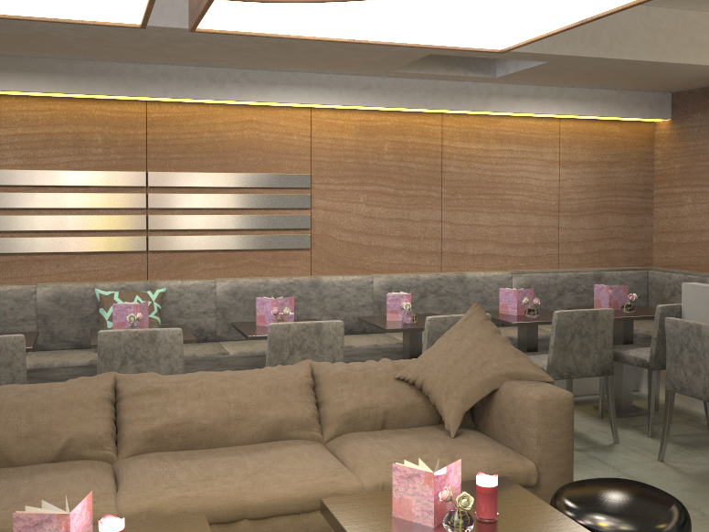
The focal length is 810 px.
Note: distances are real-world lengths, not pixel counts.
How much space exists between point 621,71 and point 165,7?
2.90m

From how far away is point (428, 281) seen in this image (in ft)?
18.3

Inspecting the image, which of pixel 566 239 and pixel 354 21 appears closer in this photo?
pixel 354 21

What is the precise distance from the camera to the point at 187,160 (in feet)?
16.9

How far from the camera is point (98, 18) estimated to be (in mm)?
2460

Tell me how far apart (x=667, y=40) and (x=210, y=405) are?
136 inches

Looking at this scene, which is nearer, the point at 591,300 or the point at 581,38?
the point at 581,38

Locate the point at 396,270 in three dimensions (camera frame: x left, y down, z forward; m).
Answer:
(-0.29, 0.03, 5.67)

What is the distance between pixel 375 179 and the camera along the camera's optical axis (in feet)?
18.3

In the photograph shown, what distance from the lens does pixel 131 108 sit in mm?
5028

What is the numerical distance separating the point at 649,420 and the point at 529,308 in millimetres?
921

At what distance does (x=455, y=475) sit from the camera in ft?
7.99

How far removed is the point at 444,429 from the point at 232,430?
2.86 ft

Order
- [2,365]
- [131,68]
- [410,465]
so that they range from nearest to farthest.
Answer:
[410,465] → [2,365] → [131,68]

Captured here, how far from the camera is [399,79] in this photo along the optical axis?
5.38m

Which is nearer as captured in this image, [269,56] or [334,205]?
[269,56]

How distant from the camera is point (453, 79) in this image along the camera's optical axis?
5408 mm

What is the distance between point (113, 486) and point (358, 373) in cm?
107

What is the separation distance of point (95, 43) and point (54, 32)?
0.97 ft

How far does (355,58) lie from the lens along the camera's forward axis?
15.3 ft

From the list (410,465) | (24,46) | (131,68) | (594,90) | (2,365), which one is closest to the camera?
(410,465)

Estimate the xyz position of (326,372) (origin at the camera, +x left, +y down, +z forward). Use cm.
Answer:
(12, 44, 338)

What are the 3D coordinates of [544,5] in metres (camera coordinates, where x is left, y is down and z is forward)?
(-0.54, -0.74, 2.27)
